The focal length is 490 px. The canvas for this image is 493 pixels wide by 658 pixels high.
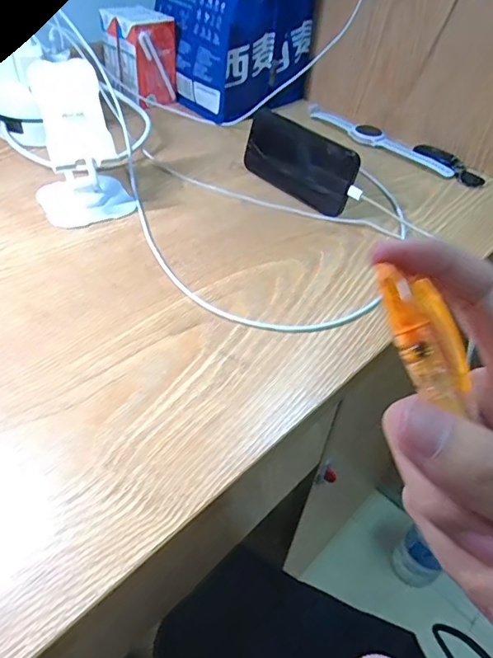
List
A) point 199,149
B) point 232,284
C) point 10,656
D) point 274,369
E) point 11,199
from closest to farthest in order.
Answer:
point 10,656
point 274,369
point 232,284
point 11,199
point 199,149

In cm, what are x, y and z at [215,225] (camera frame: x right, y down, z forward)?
(-3.1, -10.5, 49.8)

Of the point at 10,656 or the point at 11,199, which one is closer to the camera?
the point at 10,656

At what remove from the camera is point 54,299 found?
0.403 meters

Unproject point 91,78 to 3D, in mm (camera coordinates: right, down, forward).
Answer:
(-142, -230, 452)

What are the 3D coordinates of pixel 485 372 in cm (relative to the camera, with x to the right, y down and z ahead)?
(8.3, 1.5, 17.1)

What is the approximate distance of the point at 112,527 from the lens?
0.276 m

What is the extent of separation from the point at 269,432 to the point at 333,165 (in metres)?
0.309

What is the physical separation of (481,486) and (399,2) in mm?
677

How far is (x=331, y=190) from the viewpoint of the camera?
523mm

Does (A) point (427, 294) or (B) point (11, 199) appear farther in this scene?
(B) point (11, 199)

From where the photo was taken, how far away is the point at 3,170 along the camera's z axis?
0.547m

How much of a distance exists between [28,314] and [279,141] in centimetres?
32.9

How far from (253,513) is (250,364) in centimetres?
15.2

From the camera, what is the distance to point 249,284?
0.436m

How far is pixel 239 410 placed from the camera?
0.338 meters

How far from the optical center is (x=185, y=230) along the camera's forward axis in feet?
1.595

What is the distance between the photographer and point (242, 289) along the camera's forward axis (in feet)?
1.413

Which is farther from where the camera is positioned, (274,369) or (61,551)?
(274,369)

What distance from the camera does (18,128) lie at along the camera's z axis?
0.569 metres

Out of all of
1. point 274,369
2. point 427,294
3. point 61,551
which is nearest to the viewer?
point 427,294

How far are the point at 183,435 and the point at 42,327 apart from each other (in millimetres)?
148

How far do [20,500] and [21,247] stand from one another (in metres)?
0.251
